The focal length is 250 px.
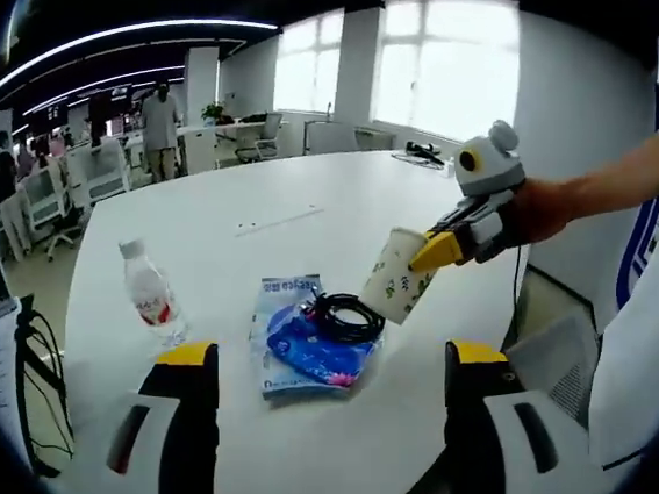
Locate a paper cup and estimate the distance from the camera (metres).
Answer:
(400, 276), 0.219 metres

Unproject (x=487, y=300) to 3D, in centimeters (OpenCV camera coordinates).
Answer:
(32.6, 11.4, 42.7)

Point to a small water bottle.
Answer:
(150,294)

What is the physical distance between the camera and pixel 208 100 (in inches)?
169.93

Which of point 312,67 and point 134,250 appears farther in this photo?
point 312,67

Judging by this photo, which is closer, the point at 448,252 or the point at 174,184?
the point at 448,252

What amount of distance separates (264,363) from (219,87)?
23.443 ft

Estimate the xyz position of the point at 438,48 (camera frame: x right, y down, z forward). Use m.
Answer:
(1.150, -2.074, 1.767)

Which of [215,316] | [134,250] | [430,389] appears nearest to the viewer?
[134,250]

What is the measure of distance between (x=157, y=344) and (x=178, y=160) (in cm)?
287.6

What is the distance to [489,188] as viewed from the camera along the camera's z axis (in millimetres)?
223

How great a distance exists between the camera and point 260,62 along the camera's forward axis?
3775 mm

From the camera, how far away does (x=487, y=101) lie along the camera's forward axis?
1690 mm

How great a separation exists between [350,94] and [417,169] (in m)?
2.06

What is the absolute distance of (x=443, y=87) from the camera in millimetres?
1947

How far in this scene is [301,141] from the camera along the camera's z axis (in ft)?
11.79

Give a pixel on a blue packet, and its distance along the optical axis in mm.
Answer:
(295,339), 312 mm

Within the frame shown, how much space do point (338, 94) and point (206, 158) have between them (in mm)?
1929

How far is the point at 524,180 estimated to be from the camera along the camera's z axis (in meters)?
0.21

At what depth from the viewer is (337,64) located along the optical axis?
107.64 inches

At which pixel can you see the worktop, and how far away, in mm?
[336,194], 817 mm
